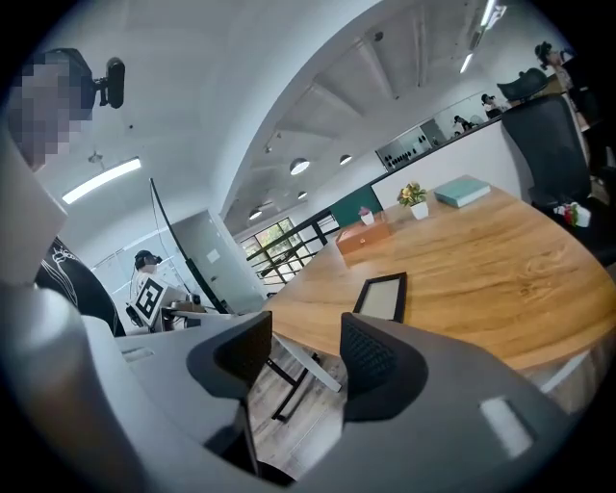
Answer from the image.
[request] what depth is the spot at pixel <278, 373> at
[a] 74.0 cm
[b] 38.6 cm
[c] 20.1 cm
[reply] [a] 74.0 cm
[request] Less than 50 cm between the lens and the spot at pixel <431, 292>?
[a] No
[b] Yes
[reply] [b] Yes
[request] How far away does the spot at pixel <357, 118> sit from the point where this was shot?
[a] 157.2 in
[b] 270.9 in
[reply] [a] 157.2 in
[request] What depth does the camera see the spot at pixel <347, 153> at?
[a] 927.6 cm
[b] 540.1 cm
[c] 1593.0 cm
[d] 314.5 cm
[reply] [b] 540.1 cm
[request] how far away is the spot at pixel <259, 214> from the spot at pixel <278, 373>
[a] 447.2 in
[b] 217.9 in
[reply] [b] 217.9 in
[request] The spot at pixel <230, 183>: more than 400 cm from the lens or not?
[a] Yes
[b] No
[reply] [b] No
